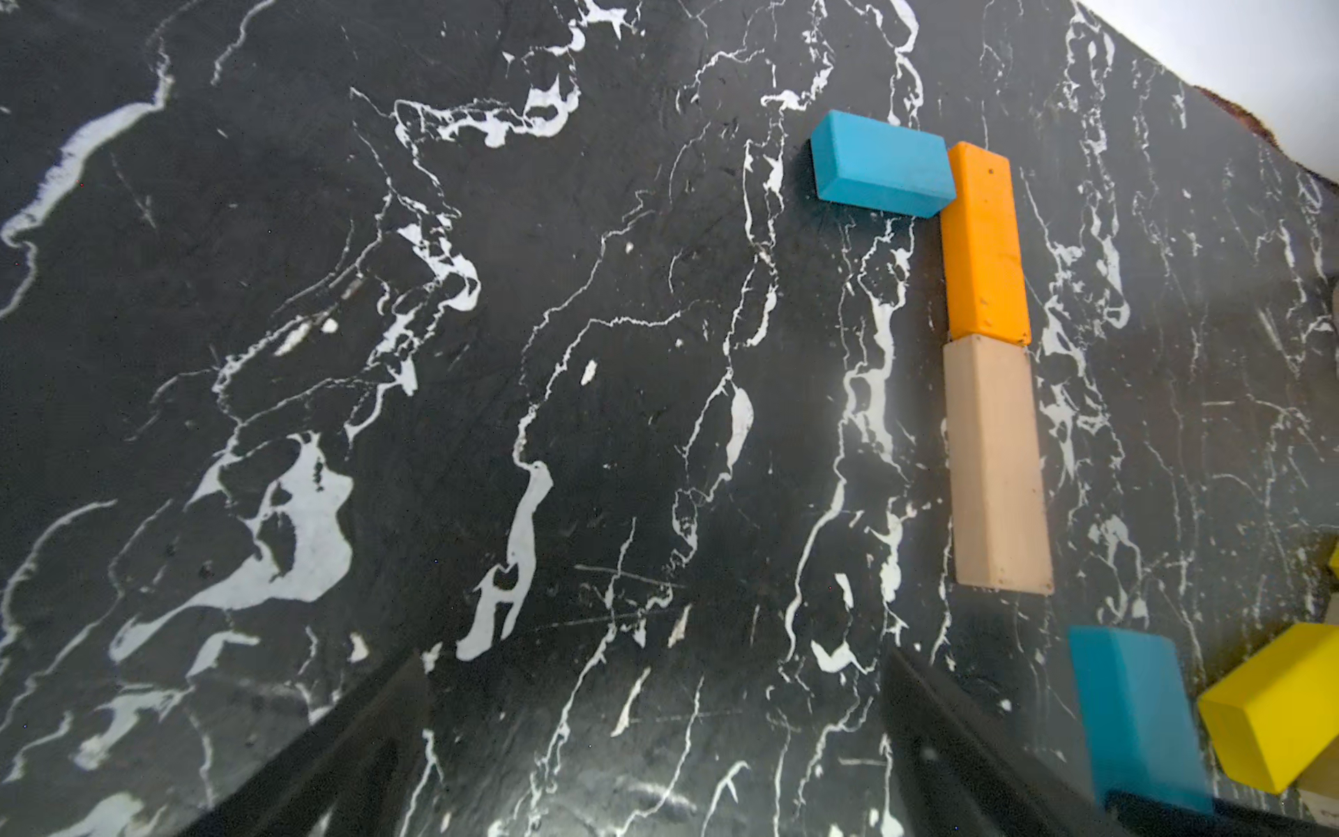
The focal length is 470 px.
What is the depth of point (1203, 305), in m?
0.26
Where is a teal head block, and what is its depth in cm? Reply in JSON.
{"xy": [880, 164], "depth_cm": 19.1}
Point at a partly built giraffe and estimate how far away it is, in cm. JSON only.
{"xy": [987, 347], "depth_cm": 18.5}
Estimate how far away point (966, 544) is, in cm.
17.1
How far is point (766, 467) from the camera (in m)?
0.16
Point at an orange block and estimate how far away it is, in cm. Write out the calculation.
Pixel: (985, 243)
Opposite edges: (942, 248), (1019, 242)
Size in pixels = √((1019 − 942)² + (248 − 242)²) = 77 px
Real size ≈ 3.3 cm
Depth = focal length × real size ÷ size in pixels = 470 × 3.3 ÷ 77 = 20.1 cm
